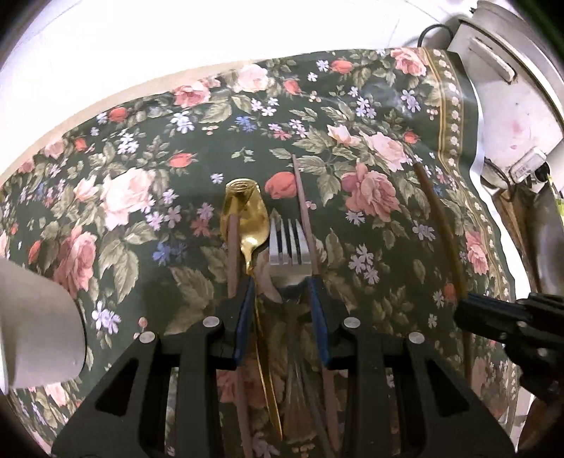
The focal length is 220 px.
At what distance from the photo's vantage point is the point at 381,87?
0.196m

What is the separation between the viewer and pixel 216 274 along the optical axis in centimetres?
13.3

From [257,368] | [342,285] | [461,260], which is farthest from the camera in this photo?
[461,260]

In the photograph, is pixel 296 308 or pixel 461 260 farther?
pixel 461 260

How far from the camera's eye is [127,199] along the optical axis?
0.467 ft

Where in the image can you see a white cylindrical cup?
(39,317)

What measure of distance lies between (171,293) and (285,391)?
9.7 cm

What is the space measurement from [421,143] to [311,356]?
10.68 inches

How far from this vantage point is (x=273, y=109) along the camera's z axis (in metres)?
0.204

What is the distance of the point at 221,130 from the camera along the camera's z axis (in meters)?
0.183

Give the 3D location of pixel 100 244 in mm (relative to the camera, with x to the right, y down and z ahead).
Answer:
(-141, 13, 124)

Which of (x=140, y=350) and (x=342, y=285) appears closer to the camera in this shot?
(x=140, y=350)

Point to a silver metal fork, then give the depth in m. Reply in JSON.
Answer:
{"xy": [290, 246], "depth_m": 0.143}

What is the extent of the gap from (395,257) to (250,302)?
0.377 feet

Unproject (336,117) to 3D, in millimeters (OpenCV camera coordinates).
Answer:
(60, -123, 215)

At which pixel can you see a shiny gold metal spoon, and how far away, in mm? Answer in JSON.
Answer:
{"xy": [247, 218], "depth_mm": 142}

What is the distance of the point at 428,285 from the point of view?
140mm

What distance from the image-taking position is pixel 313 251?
0.146 meters

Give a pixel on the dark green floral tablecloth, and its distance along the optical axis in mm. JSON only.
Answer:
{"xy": [352, 123], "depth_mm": 216}

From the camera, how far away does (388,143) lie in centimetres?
21.2
